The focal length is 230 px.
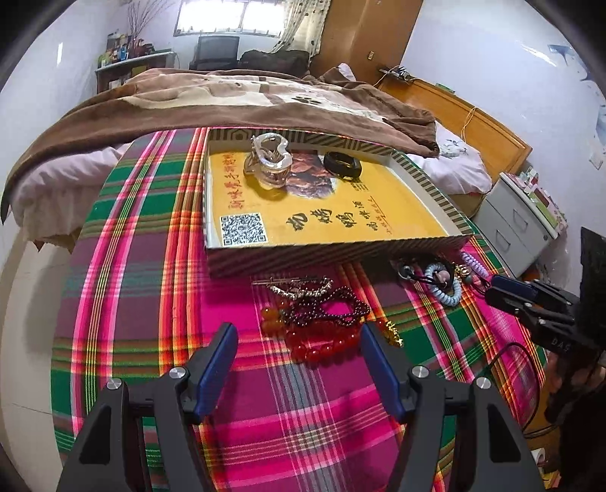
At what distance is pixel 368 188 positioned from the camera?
1.003ft

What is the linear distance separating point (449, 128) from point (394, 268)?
1.659 meters

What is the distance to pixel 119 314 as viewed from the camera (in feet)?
0.421

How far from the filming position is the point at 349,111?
2.938 ft

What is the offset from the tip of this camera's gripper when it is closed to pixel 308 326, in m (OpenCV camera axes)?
(0.005, 0.007, 0.022)

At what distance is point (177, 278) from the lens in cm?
16.1

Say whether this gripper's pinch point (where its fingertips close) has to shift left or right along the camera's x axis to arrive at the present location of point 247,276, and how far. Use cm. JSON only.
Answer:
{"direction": "left", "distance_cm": 4.1}

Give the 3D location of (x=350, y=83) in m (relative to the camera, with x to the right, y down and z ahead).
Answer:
(0.391, -1.418, 1.381)

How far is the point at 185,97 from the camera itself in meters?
0.540

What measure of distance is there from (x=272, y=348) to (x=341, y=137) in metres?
0.343

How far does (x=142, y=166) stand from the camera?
0.241 meters

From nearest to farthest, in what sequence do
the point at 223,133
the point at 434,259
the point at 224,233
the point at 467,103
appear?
the point at 224,233, the point at 434,259, the point at 223,133, the point at 467,103

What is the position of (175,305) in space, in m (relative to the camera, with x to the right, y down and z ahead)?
(-0.089, 0.029, 0.147)

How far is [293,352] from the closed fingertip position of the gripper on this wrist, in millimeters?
27

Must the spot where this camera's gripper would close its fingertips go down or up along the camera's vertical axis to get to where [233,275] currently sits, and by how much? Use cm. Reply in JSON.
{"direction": "up", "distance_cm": 2.7}

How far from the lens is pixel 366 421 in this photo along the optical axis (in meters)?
0.125

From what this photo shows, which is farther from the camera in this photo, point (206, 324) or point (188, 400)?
point (206, 324)

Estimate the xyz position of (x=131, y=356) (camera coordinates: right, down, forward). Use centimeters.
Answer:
(-11.1, 6.0, 11.4)

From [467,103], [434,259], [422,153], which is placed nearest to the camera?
[434,259]

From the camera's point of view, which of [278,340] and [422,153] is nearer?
[278,340]

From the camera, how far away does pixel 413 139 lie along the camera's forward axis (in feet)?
2.894

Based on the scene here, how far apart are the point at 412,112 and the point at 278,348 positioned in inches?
60.05

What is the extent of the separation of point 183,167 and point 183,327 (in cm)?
21.4

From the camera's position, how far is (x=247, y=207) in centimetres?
22.3

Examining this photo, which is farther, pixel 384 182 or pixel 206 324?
pixel 384 182

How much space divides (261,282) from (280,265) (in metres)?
0.019

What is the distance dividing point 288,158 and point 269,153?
26 mm
